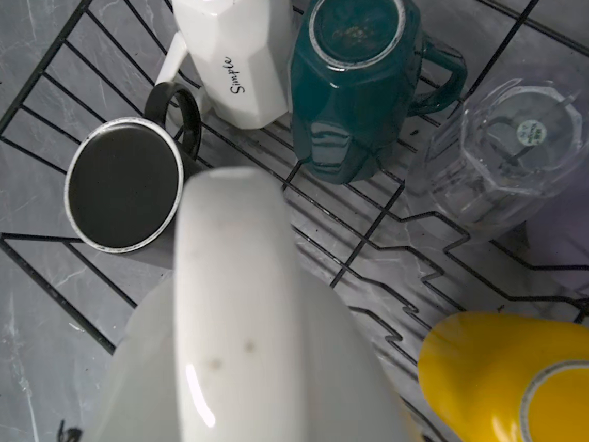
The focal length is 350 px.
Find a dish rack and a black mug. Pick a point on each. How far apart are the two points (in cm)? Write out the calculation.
Dish rack: at (406, 278), depth ≈ 28.5 cm
Black mug: at (130, 169), depth ≈ 21.0 cm
Difference in the image plane ≈ 21.1 cm
Depth difference = 28.5 - 21.0 = 7.5 cm
Straight-line distance = sqrt(difference in the image plane^2 + depth difference^2) = sqrt(21.1^2 + 7.5^2) = 22.4 cm
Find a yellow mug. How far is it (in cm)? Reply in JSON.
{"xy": [540, 390], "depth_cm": 15.2}
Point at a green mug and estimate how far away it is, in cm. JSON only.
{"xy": [365, 46], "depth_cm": 17.1}
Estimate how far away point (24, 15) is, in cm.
39.7
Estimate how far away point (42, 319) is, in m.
0.35
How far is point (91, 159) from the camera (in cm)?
21.5
